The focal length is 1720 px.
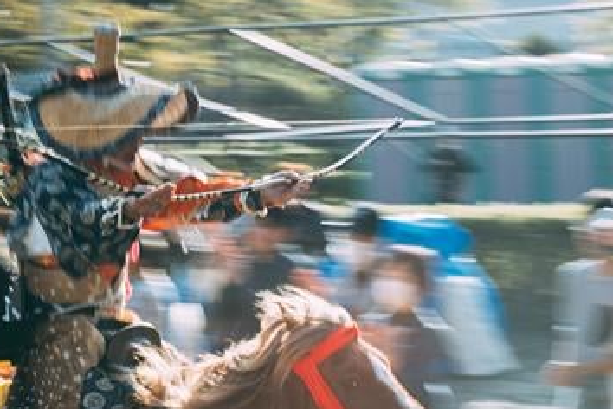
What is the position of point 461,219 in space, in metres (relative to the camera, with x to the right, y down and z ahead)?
(1.44, 0.14, 15.92)

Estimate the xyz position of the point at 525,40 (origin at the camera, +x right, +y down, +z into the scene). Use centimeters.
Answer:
(295, -220, 2308)

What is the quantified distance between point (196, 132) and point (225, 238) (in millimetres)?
3007

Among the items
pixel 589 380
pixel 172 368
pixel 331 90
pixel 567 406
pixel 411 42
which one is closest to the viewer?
pixel 172 368

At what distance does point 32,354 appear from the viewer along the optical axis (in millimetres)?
6171

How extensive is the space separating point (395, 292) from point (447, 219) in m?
6.08

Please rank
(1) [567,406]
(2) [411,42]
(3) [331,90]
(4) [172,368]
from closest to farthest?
(4) [172,368], (1) [567,406], (3) [331,90], (2) [411,42]

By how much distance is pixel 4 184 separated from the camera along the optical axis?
6269 mm

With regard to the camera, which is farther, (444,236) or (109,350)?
(444,236)

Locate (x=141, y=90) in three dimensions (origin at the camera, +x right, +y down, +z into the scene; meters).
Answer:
(-0.58, -0.40, 6.05)

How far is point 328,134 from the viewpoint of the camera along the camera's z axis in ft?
33.6

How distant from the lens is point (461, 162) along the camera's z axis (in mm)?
15020

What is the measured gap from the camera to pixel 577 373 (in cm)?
786

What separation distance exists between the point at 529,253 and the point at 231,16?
4770 mm

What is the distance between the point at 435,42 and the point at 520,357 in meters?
4.81

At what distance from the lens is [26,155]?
621cm

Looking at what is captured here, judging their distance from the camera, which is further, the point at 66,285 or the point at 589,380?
the point at 589,380

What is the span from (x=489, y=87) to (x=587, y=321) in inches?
384

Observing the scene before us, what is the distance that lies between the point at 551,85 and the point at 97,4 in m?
5.16

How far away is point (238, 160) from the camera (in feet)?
43.7

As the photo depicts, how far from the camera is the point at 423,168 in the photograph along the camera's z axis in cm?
1418

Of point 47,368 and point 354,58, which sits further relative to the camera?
point 354,58

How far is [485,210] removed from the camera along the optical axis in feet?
52.7
